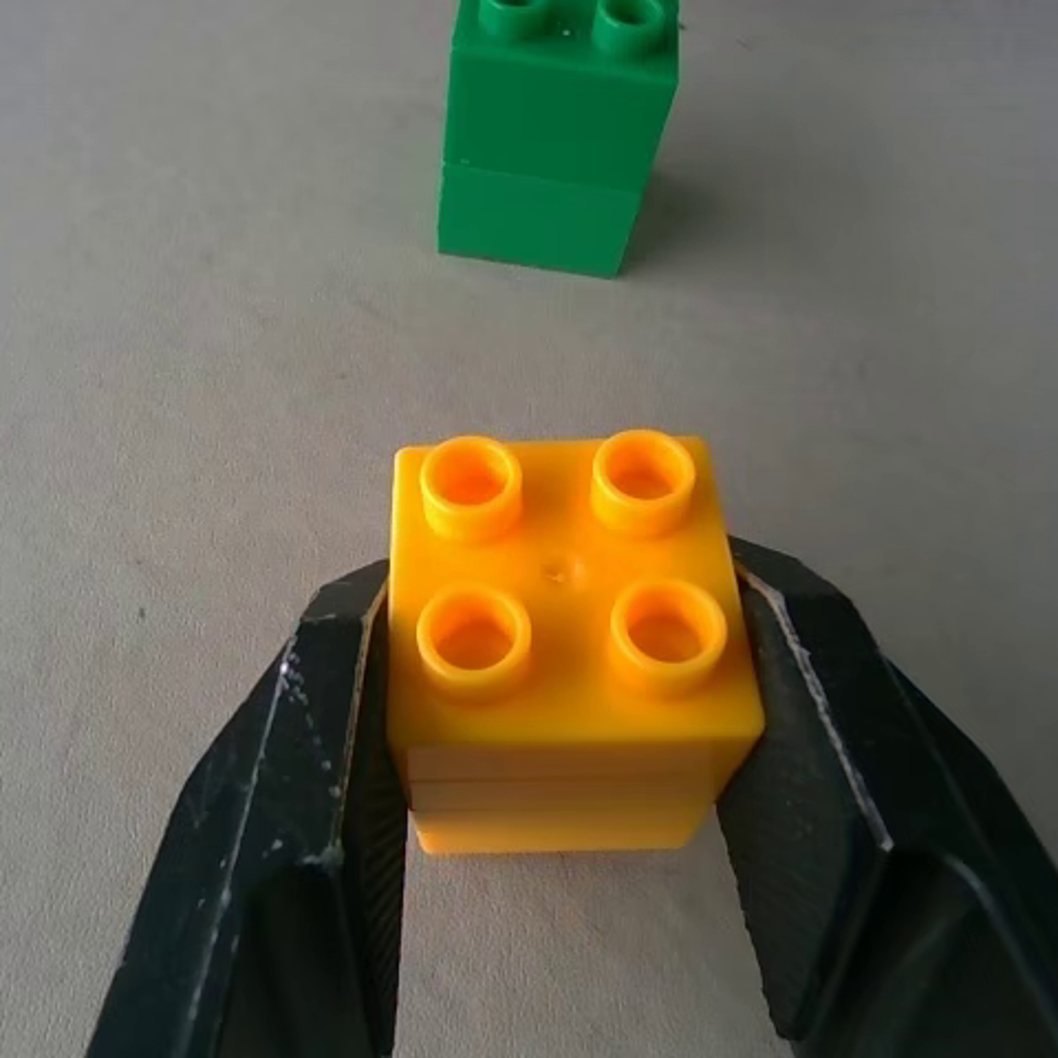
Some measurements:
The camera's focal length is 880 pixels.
| width across the yellow cube at (567, 640) | 3cm |
| the yellow cube at (567, 640) distance from lens | 8cm |
